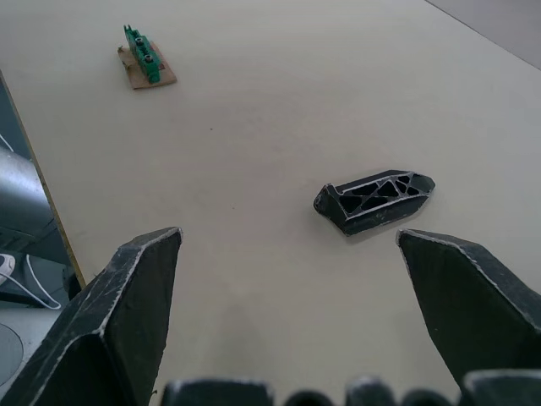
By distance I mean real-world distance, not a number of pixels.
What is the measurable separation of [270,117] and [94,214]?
118mm

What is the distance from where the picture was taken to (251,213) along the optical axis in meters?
0.170

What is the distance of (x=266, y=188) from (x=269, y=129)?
0.047 metres

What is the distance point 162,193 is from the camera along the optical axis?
17.1 cm

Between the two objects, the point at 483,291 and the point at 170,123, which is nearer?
the point at 483,291

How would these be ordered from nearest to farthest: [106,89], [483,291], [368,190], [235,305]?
[483,291] < [235,305] < [368,190] < [106,89]

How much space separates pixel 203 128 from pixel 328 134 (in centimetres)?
7.8

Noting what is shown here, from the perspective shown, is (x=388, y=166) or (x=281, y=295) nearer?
(x=281, y=295)

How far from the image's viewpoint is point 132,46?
0.751 ft

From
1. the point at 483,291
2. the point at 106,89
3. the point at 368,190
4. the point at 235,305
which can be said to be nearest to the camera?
the point at 483,291

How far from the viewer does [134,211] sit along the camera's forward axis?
0.163 meters

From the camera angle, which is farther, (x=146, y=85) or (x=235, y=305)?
(x=146, y=85)

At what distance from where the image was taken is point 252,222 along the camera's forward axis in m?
0.167

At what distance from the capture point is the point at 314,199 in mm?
177

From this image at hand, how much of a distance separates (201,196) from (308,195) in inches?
2.22

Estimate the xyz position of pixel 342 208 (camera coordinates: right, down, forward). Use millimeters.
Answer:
(34, 2, 162)

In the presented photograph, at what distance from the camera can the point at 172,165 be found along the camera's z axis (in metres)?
0.182

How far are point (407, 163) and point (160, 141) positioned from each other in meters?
0.148

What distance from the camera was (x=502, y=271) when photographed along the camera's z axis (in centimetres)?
6.8

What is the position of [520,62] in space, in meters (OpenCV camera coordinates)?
(0.224, -0.128, 0.298)

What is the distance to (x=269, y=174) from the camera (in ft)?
0.611

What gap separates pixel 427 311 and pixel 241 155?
13.1 cm

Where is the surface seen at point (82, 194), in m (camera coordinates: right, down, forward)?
(-0.094, -0.005, 0.164)
